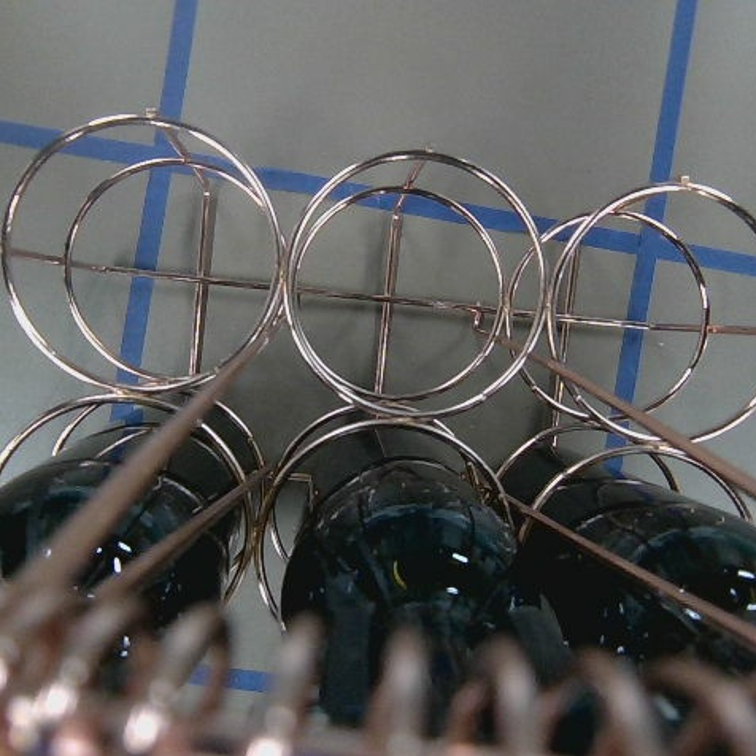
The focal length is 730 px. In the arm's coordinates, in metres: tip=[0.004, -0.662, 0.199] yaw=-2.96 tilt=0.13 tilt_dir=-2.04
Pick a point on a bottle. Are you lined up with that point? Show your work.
Bottle: pixel (704, 548)
Where the gripper would land: (440, 652)
Error right in the picture ≈ 0.083 m
Error up in the picture ≈ 0.010 m
Picture right, in the arm's axes = (cos(yaw), sin(yaw)) = (cos(-2.96), sin(-2.96)) = (-0.984, -0.181)
Picture up, in the arm's axes = (-sin(yaw), cos(yaw)) = (0.181, -0.984)
Move = error right × picture right + error up × picture up = 0.083 × (-0.984, -0.181) + 0.010 × (0.181, -0.984) = (-0.080, -0.025) m
New position = tip + move = (0.004, -0.662) + (-0.080, -0.025) = (-0.076, -0.687) m
Length of the move = √((-0.080)² + (-0.025)²) = 0.084 m
Lined up (within 0.02 m)? 0.084 ≥ 0.02, so no
